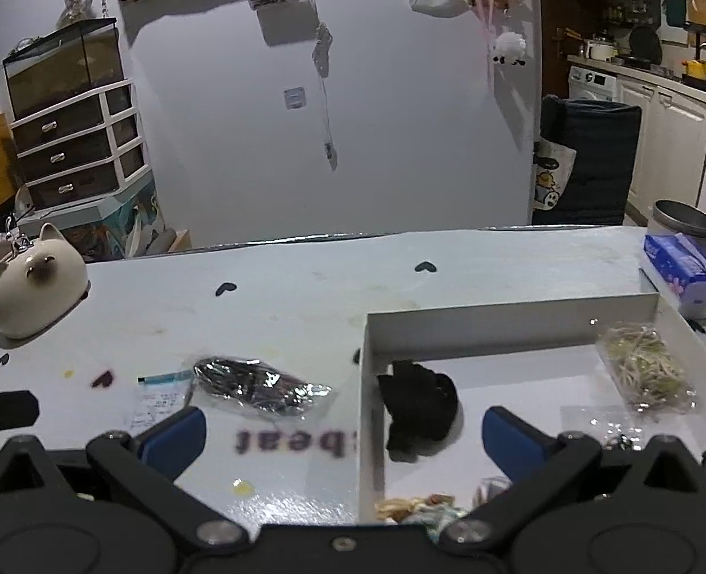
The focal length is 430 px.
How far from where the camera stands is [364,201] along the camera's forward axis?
123.1 centimetres

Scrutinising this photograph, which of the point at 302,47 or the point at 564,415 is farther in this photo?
the point at 302,47

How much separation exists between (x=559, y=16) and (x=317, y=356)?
337.4 centimetres

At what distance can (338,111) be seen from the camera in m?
1.095

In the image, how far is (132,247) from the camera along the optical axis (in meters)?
1.065

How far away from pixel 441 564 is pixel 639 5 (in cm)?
339.7

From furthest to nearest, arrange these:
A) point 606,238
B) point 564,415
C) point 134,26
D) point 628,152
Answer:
point 628,152
point 134,26
point 606,238
point 564,415

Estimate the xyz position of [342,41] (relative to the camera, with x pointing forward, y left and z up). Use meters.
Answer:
(0.984, 0.025, 0.643)

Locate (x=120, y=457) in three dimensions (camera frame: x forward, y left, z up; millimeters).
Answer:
(71, 46, -34)

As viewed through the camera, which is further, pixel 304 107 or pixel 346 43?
pixel 304 107

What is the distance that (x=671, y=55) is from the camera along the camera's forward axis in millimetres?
1863

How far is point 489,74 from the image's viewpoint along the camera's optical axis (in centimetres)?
100.7

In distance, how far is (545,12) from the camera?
2483 millimetres

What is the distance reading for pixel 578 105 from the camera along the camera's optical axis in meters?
1.089

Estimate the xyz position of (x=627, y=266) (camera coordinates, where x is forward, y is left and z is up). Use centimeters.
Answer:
(49.9, -37.9, 3.2)

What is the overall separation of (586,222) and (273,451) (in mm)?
1335

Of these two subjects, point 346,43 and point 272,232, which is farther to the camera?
point 272,232

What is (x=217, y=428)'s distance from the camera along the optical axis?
349mm

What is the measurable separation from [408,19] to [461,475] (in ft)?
3.478

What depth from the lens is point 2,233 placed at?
3.153ft

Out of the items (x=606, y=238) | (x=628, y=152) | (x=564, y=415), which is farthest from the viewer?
(x=628, y=152)

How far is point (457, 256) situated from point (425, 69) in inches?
28.05

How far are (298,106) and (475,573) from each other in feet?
3.884
